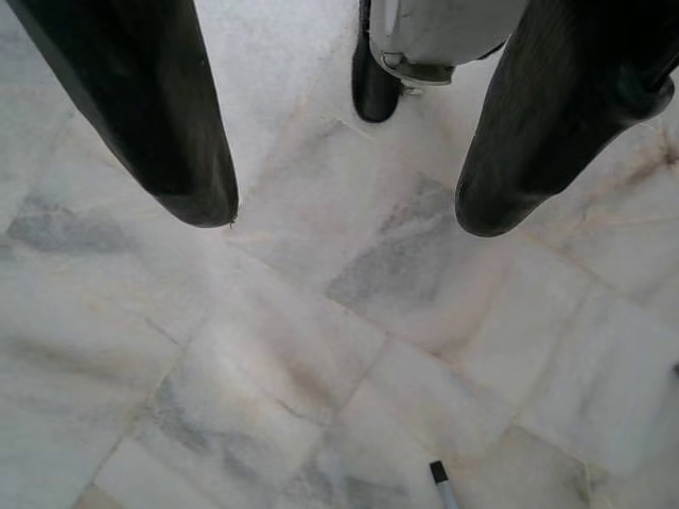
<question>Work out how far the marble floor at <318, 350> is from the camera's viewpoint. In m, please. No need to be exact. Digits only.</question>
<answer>0.70</answer>
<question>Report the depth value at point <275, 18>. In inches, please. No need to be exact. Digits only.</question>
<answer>24</answer>
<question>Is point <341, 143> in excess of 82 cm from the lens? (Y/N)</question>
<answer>N</answer>
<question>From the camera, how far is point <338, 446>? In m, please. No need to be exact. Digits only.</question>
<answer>0.73</answer>
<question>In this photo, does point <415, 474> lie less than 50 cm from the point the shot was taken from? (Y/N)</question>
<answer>N</answer>
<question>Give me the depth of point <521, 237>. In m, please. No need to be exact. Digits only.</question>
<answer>0.68</answer>
